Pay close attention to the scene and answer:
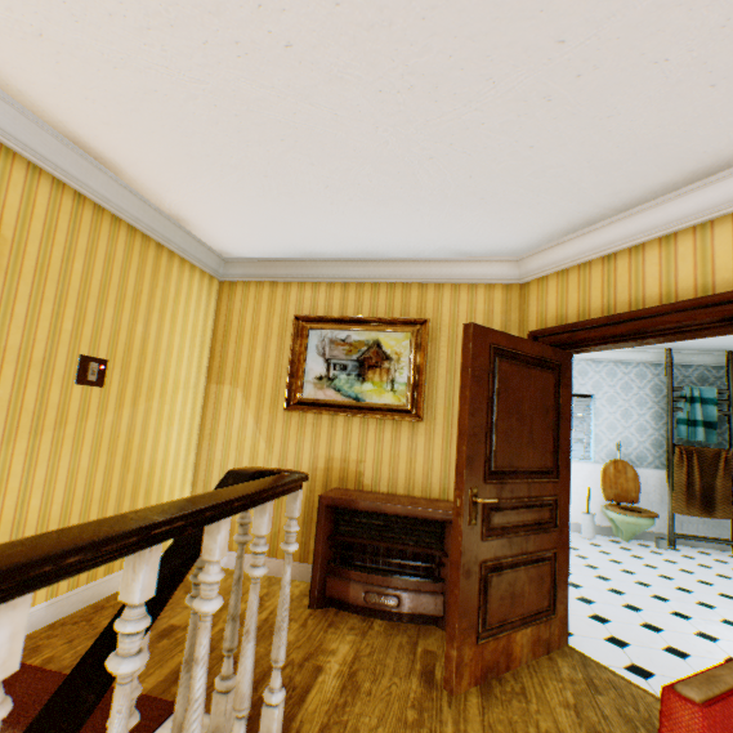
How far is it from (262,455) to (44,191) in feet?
8.98

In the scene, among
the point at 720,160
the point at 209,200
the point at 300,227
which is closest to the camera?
the point at 720,160

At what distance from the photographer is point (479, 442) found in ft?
8.81

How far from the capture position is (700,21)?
162 cm

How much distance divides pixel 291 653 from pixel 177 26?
11.5 feet

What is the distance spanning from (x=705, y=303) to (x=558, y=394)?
1.13 m

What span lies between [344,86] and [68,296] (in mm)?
2292

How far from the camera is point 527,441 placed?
9.74ft

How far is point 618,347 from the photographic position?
3069 mm

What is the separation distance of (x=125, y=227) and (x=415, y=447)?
309 centimetres

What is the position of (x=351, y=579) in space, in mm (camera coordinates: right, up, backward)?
(-124, -1740, -3365)

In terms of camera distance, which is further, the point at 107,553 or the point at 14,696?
the point at 14,696

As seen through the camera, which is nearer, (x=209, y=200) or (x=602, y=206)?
(x=602, y=206)

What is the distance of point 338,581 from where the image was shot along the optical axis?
3.39 metres

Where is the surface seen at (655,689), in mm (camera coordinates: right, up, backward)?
(1853, -2075, -2624)

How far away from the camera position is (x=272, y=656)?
1911mm

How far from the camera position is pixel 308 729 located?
205cm

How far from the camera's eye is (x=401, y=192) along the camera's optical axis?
2.98m

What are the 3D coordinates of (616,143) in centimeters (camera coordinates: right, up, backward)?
(141, 125, -231)

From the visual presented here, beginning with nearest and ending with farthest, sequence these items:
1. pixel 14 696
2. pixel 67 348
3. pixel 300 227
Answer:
1. pixel 14 696
2. pixel 67 348
3. pixel 300 227

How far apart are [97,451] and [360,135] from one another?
2.93 meters

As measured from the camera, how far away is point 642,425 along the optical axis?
7008 millimetres

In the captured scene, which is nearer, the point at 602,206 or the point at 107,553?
the point at 107,553
